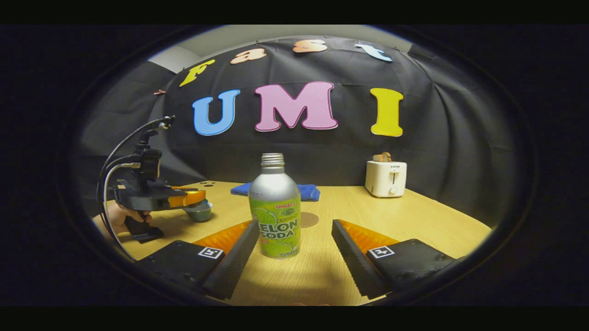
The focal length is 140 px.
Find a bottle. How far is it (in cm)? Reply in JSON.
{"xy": [274, 192], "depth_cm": 17.1}
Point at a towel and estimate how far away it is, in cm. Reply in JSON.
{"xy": [309, 192], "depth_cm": 51.4}
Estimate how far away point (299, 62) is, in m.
0.55
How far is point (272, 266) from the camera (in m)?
0.17
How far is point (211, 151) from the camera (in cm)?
71.6
